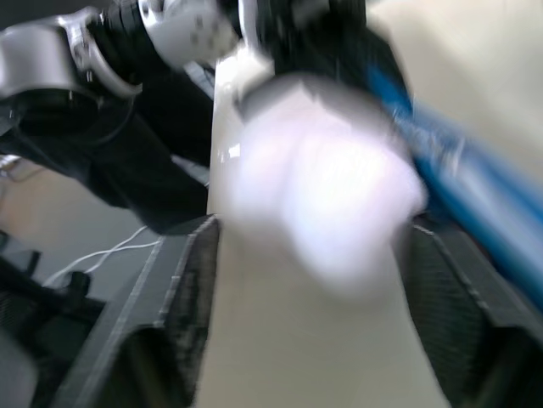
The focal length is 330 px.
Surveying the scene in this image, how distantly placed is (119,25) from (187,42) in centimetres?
5.1

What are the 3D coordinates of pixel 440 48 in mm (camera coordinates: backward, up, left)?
(-255, 118, -133)

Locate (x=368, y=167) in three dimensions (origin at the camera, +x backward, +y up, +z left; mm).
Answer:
(-90, 9, -27)

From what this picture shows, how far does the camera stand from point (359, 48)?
5.30 inches

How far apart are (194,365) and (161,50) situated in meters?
0.240

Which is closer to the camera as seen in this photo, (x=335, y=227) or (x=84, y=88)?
(x=335, y=227)

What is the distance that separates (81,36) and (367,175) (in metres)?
0.250

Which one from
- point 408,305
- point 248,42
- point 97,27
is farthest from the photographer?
point 97,27

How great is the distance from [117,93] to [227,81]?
5.81 inches

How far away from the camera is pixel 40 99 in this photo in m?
0.239

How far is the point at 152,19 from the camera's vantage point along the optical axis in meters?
0.234

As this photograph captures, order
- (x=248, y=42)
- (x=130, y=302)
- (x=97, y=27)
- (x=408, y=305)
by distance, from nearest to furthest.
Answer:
(x=130, y=302) < (x=408, y=305) < (x=248, y=42) < (x=97, y=27)

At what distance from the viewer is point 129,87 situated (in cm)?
26.7

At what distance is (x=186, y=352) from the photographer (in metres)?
0.064

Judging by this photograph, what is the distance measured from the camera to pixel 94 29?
0.241m

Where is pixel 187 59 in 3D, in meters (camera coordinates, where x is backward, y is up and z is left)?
(-0.256, 0.108, 0.063)

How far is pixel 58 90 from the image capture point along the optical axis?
0.243 m

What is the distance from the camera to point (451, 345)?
6.6cm

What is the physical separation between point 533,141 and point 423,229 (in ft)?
0.491

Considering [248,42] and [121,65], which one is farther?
[121,65]

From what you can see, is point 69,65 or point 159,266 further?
point 69,65

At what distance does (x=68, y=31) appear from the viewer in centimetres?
24.4

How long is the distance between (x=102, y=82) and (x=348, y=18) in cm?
19.8
